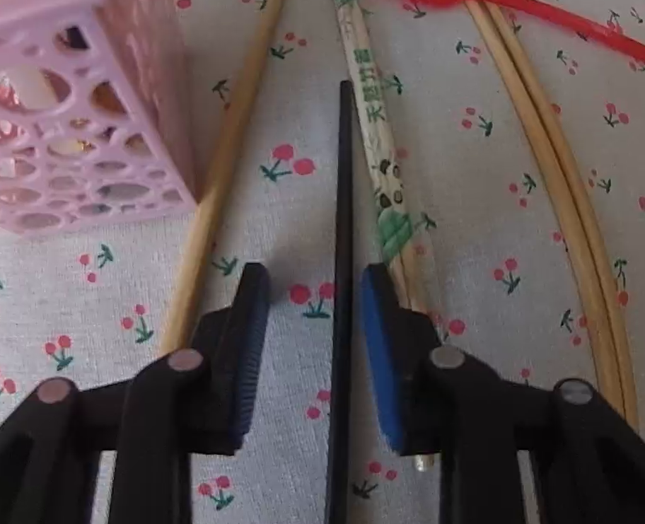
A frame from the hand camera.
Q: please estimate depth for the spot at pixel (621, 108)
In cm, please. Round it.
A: About 16 cm
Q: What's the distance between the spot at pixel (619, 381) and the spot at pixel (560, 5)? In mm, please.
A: About 177 mm
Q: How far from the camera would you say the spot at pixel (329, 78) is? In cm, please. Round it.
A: About 15 cm
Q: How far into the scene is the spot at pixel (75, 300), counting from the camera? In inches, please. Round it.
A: About 5 in
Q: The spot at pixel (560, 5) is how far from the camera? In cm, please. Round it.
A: About 17 cm
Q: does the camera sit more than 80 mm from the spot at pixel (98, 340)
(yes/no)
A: Yes
